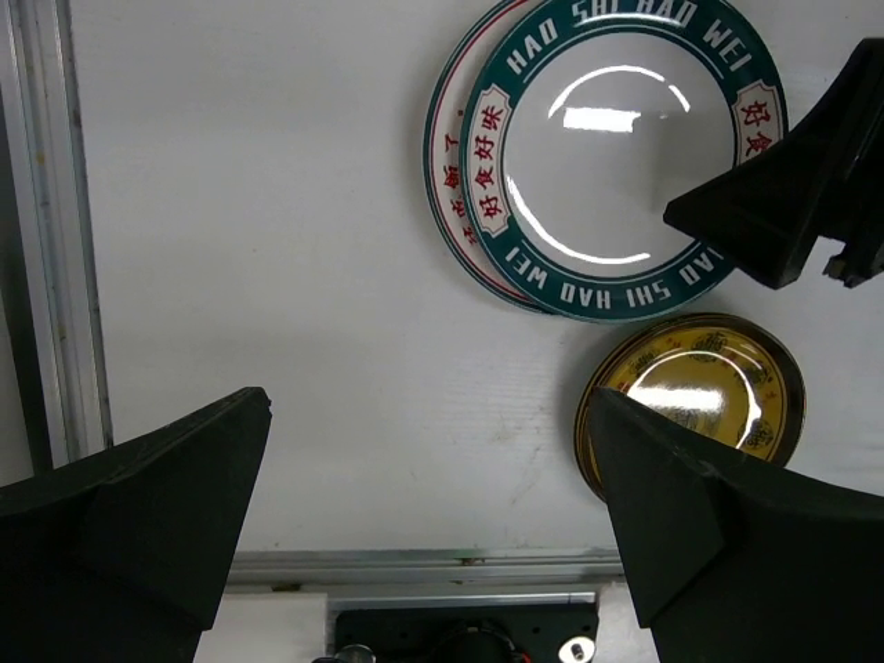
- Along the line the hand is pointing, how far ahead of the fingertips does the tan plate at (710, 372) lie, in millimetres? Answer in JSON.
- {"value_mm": 122}
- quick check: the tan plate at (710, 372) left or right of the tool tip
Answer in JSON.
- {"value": "right"}
